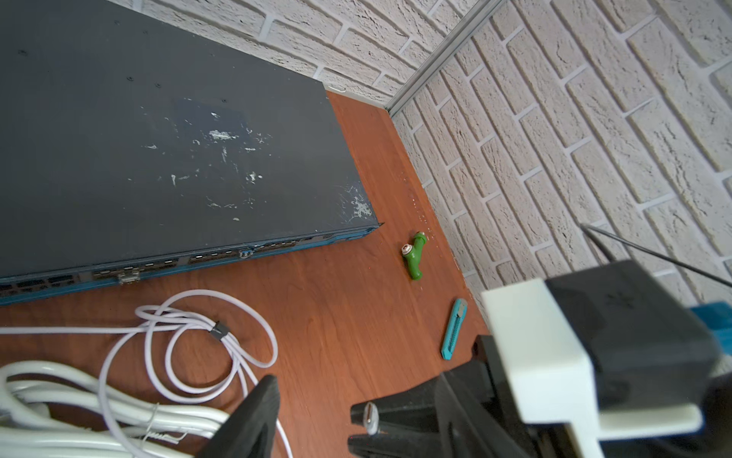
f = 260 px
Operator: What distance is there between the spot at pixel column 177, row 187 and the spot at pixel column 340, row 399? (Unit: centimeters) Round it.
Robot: 29
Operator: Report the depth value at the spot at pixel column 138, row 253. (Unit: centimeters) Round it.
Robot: 21
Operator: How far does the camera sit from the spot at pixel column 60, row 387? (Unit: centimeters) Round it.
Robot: 18
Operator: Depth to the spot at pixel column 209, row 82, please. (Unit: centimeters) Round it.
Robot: 32
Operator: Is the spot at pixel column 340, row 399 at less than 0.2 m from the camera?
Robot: no
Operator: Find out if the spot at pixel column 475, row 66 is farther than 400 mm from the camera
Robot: yes
